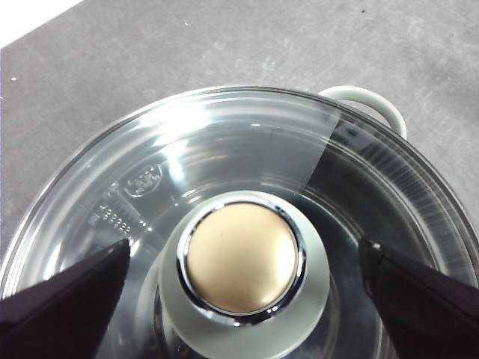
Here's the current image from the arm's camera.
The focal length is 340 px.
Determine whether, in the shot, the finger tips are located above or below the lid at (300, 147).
Below
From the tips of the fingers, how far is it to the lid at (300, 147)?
Approximately 11.7 cm
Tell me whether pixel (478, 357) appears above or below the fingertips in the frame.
Below
